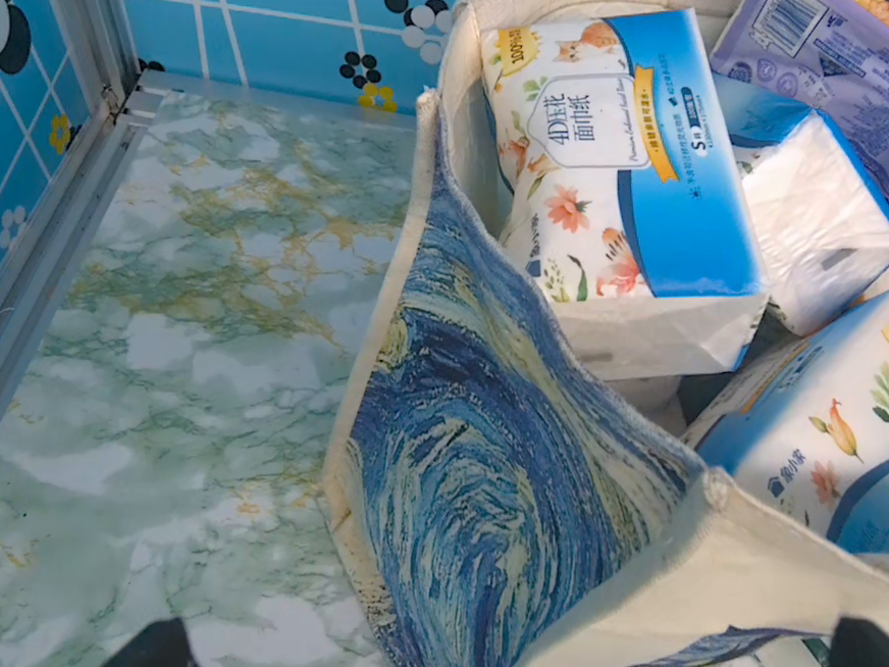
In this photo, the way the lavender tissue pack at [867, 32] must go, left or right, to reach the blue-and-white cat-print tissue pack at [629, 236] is left.
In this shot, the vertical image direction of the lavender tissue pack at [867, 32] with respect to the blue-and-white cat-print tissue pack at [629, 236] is up.
